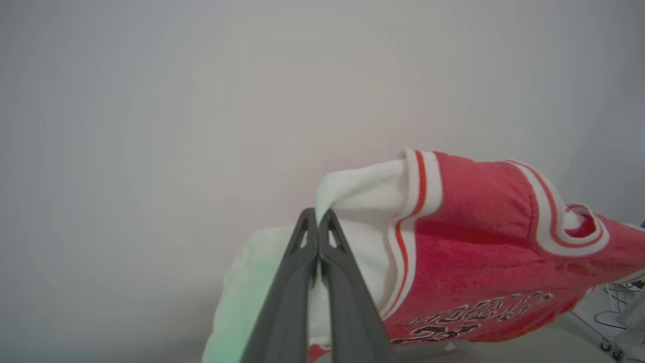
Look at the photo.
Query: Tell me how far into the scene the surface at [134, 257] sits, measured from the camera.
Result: About 9.9 inches from the camera.
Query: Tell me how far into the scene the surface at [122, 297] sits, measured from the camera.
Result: About 10.4 inches from the camera.
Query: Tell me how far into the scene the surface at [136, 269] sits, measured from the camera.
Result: About 10.1 inches from the camera.
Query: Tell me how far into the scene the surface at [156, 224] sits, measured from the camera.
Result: About 9.7 inches from the camera.
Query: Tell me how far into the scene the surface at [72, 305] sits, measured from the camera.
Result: About 10.0 inches from the camera.
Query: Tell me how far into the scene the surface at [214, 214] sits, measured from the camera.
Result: About 10.1 inches from the camera.
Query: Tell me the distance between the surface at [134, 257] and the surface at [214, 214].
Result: Best guess: 3.7 inches.
